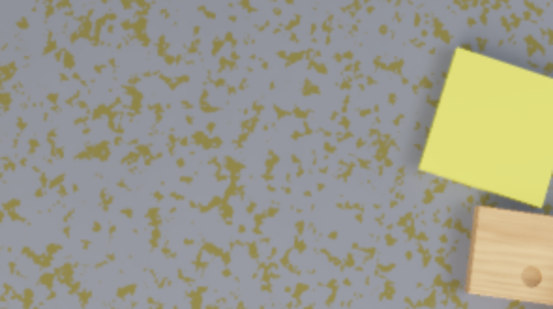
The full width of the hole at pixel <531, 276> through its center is 1.1 centimetres.
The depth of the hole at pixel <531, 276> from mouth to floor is 0.4 centimetres.
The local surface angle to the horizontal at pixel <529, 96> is 0°.
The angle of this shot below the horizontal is 85°.
